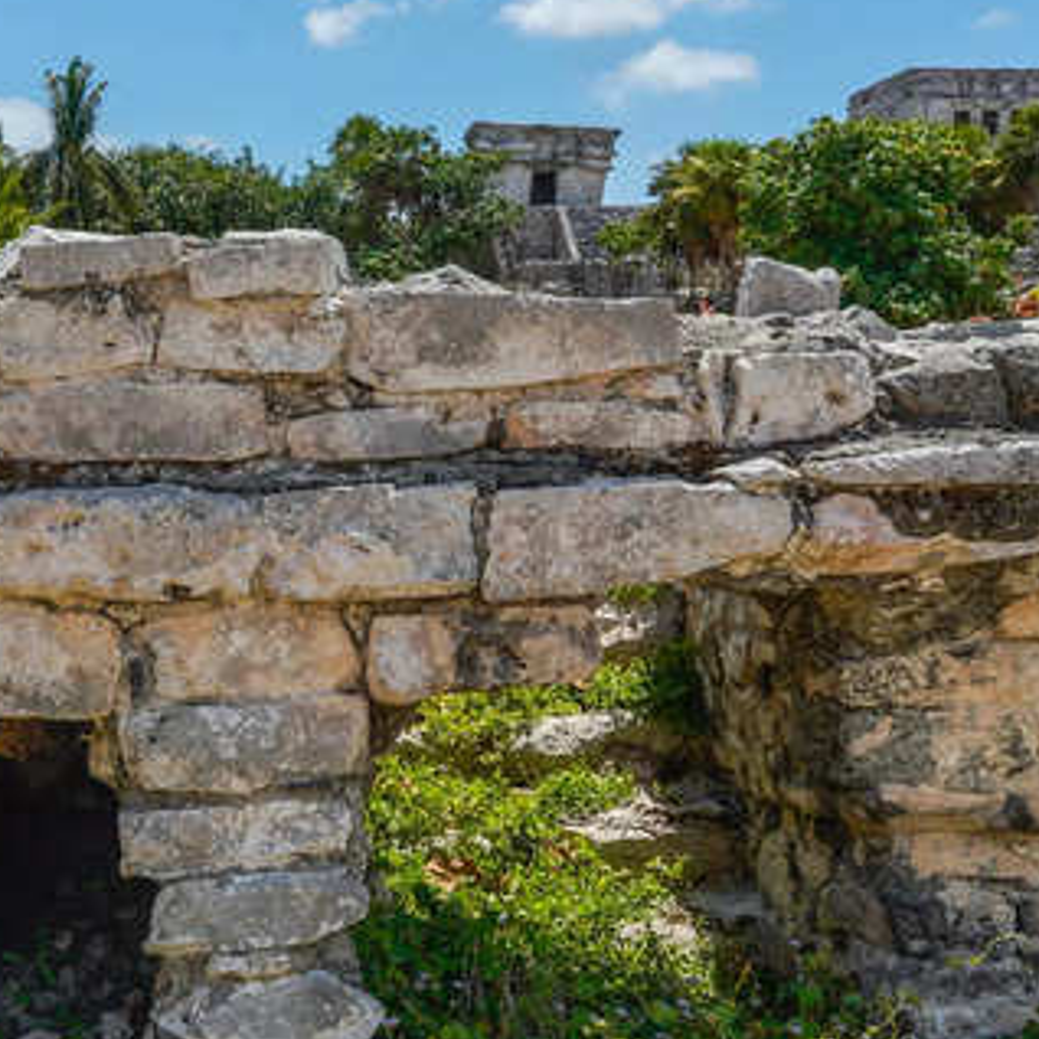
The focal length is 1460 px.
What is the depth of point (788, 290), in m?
4.08
